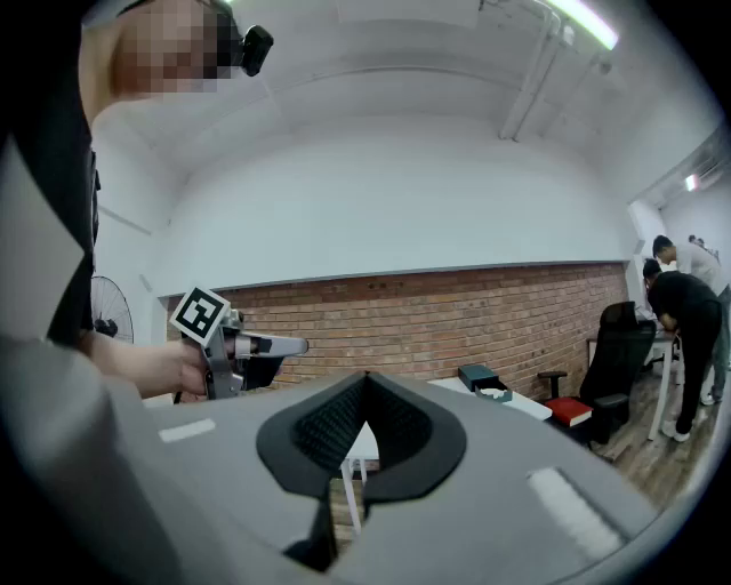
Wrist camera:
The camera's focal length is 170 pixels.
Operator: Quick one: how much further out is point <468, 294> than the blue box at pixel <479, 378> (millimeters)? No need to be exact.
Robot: About 328 millimetres.
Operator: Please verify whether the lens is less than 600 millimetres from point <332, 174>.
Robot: Nope.
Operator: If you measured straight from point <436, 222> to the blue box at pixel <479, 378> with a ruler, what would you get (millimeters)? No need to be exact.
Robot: About 919 millimetres.
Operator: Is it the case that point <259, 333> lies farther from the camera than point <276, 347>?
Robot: Yep.
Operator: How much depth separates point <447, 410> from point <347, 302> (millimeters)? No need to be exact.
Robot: About 1045 millimetres.
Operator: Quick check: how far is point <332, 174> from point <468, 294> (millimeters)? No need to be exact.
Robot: About 1292 millimetres.
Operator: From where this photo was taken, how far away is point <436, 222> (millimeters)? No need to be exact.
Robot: About 1003 millimetres.
